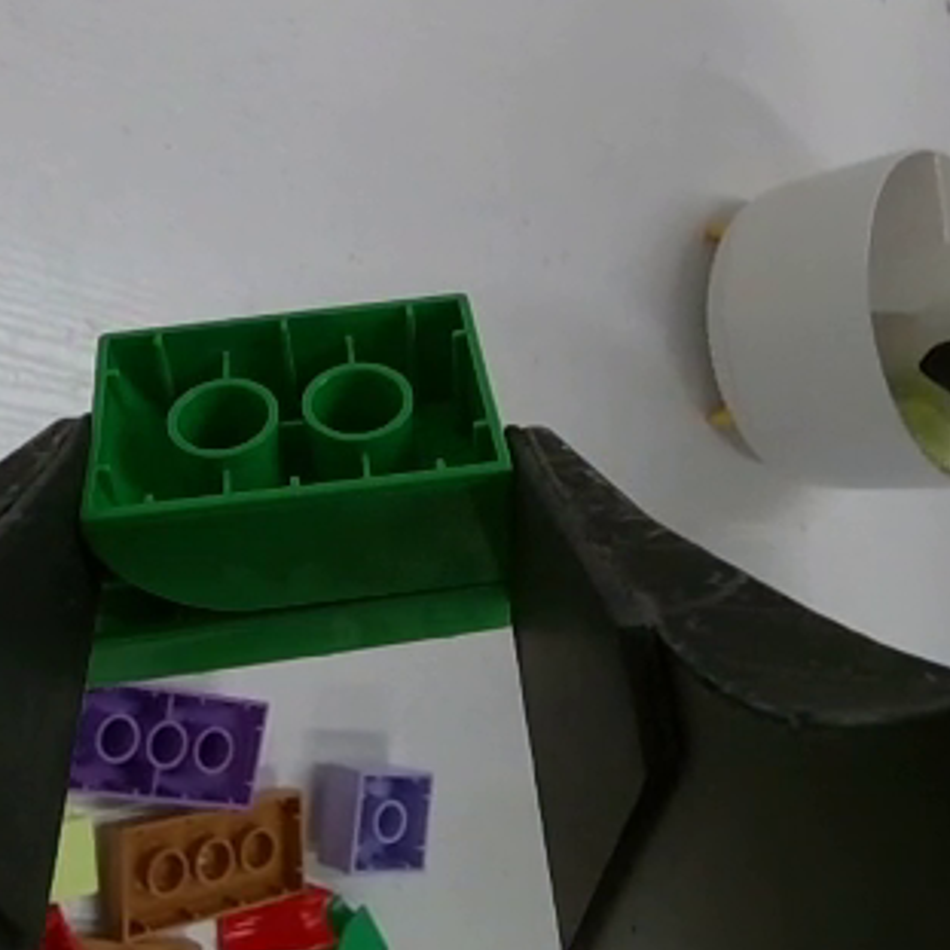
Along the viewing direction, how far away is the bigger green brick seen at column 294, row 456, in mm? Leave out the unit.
146

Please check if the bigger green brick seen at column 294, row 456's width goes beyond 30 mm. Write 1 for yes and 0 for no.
1

